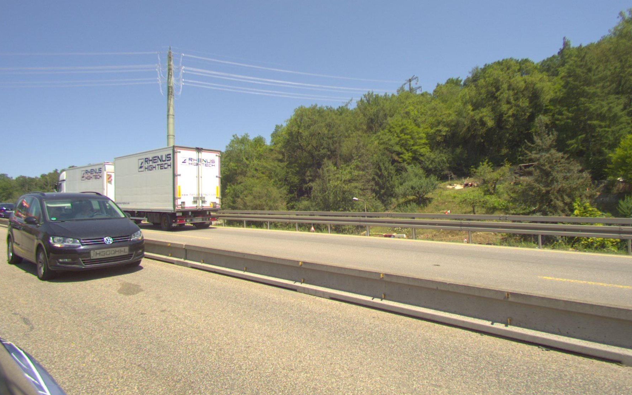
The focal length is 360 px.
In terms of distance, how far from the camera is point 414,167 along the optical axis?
71949 millimetres

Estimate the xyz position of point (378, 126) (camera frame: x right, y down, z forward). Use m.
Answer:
(13.51, -14.77, 76.41)

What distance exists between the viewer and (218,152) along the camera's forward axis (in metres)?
17.2

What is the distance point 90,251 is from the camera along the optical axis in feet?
25.2

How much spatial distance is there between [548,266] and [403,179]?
59701 mm

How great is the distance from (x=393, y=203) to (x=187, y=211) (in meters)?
51.5

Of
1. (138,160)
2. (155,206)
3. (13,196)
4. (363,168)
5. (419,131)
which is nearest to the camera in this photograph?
(13,196)

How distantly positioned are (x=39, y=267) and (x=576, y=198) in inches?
1320

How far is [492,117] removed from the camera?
63.1 m

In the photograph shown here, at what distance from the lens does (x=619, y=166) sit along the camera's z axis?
39.0m

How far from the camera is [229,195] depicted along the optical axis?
699 inches

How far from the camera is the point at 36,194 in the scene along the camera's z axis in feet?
30.2

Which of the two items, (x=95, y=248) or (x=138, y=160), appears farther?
(x=138, y=160)

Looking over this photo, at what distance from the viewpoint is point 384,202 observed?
61.9m

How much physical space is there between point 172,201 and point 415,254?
39.8 ft

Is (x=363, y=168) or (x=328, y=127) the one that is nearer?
(x=363, y=168)

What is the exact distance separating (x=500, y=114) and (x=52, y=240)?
72.3 meters

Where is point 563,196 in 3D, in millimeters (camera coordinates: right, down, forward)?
(19846, -114, 28459)

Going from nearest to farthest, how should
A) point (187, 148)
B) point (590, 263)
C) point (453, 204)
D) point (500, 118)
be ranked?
point (590, 263) → point (187, 148) → point (453, 204) → point (500, 118)

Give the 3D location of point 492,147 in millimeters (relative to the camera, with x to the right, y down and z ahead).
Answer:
(32434, -8815, 64968)

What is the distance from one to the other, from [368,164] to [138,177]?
1781 inches

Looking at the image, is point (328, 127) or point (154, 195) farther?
point (328, 127)

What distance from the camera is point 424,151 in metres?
72.6
